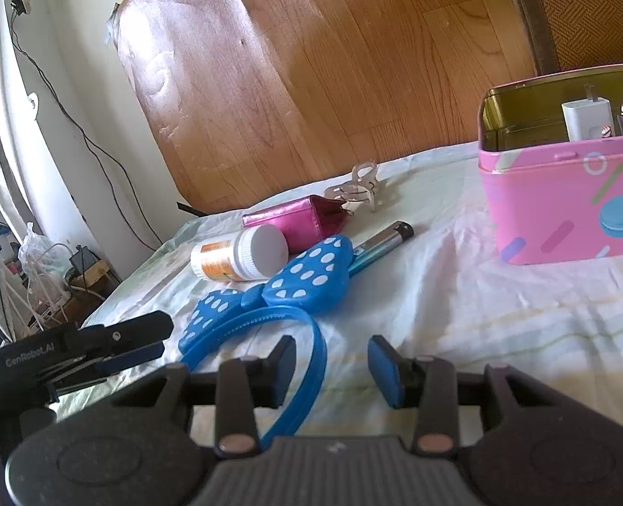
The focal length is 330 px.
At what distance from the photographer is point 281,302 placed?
20.1cm

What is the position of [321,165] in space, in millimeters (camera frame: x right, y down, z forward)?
(16, -146, 547)

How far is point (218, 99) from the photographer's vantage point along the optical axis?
0.544 m

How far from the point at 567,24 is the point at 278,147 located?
19.55 inches

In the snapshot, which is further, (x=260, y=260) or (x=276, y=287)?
(x=260, y=260)

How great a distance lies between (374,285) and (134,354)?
16.3cm

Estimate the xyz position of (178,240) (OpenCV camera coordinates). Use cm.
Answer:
(-29.3, -2.9, 69.6)

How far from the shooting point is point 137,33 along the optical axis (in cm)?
52.4

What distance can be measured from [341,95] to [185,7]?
0.352 m

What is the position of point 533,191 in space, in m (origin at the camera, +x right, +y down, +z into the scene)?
(0.113, -0.033, 0.143)

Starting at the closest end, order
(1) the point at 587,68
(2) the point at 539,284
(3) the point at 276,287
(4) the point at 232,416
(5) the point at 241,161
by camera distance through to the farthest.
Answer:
(4) the point at 232,416 < (2) the point at 539,284 < (3) the point at 276,287 < (1) the point at 587,68 < (5) the point at 241,161

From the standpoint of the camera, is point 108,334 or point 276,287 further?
point 276,287

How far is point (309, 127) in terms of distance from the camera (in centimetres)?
51.2

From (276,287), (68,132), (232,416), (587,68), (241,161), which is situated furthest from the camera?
(68,132)

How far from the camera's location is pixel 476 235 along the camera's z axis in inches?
8.61

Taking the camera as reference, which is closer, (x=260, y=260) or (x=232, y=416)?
(x=232, y=416)

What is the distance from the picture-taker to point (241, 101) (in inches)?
20.83

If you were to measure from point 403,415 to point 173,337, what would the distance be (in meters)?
0.238

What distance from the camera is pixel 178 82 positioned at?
1.825ft

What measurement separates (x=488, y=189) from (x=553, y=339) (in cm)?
8.9

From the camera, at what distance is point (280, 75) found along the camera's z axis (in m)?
0.473

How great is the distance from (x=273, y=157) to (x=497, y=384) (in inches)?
21.64

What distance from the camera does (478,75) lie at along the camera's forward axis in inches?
14.70
